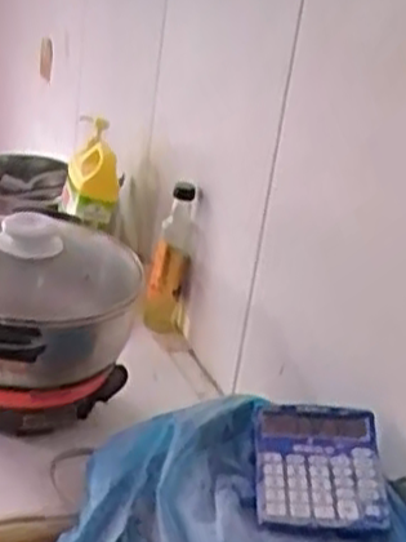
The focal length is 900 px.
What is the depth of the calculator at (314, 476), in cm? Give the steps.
Endpoints: (255, 480), (385, 480)
Real span ≈ 12.6 cm
Span in pixels = 385 − 255 = 130 px
Depth = focal length × real span / span in pixels = 900 × 12.6 / 130 = 87.2 cm
